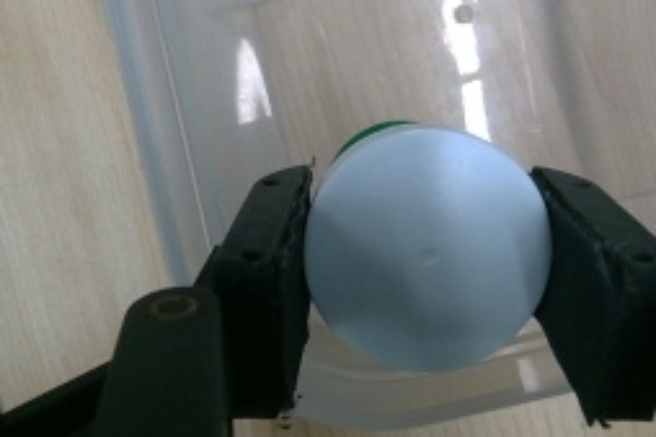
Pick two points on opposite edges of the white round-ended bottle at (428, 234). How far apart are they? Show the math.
Physical size ≈ 3.8 cm
Opposite edges: (428, 125), (428, 371)
Size in the image = 371 - 125 = 246 px
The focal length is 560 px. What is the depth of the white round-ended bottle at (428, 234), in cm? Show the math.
Distance = focal length * physical size / size in the image = 560 * 3.8 / 246 = 8.7 cm
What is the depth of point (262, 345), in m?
0.07
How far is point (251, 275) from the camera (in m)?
0.07
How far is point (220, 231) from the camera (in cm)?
19.1
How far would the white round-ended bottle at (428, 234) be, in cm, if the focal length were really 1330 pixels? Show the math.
Distance = focal length * physical size / size in the image = 1330 * 3.8 / 246 = 20.5 cm
